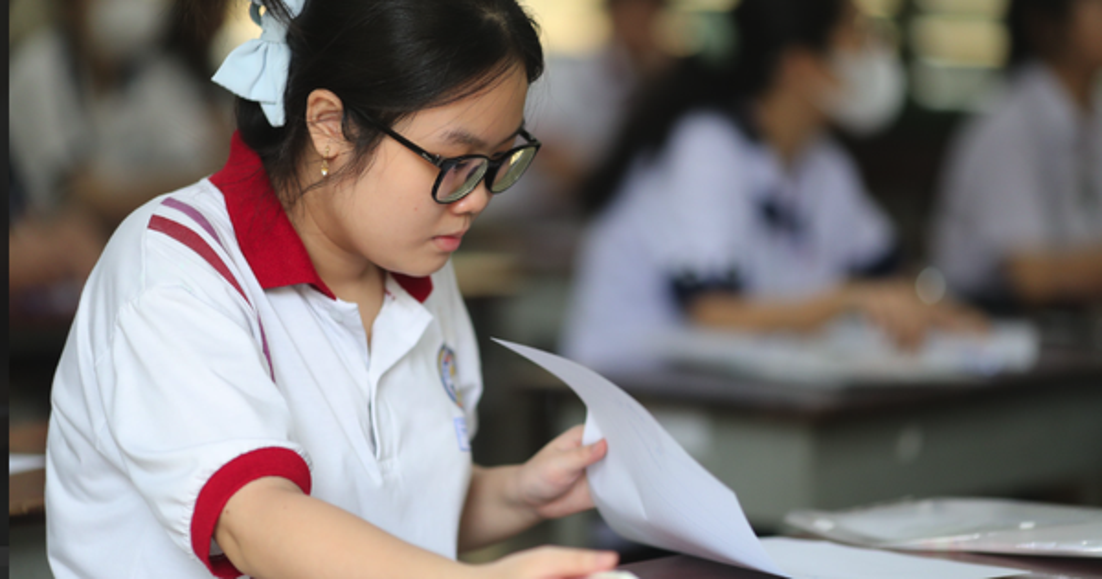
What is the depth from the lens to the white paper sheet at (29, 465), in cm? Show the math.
Edges: (8, 464), (44, 464)
Physical size parallel to the image plane ≈ 3.4 cm
Apparent size = 44 - 8 = 36 px
Focal length ≈ 3010 px
Depth = focal length · physical size / apparent size = 3010 · 3.4 / 36 = 284.3 cm
